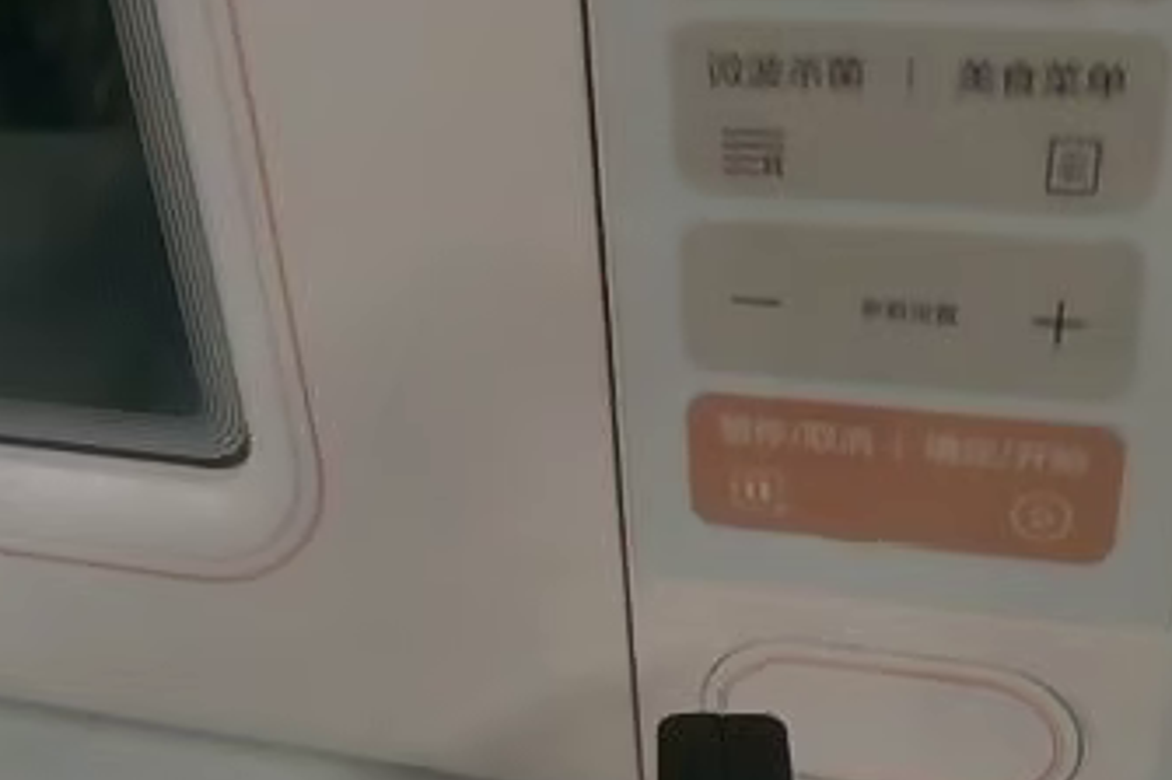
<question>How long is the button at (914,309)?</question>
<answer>5.8 centimeters</answer>
